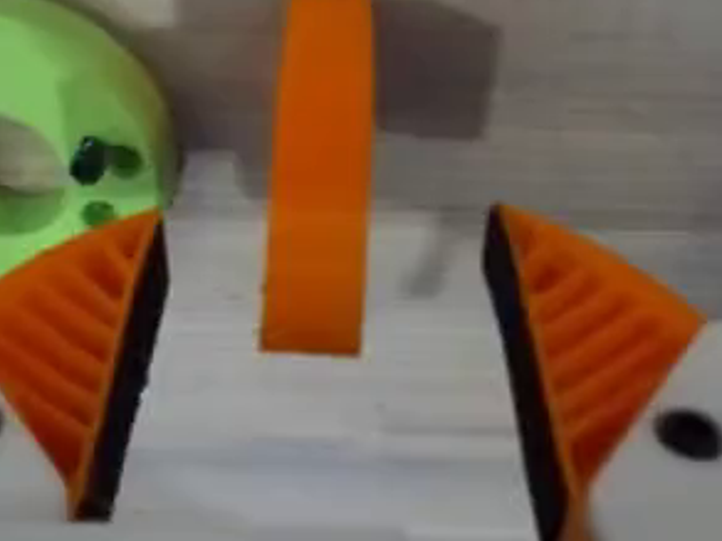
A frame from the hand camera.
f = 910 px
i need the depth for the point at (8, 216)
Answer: 24.3 centimeters
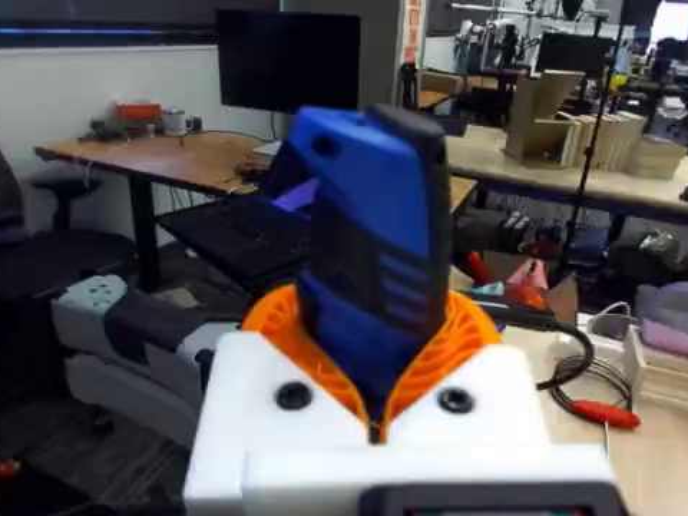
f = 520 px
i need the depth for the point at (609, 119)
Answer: 200.8 centimeters
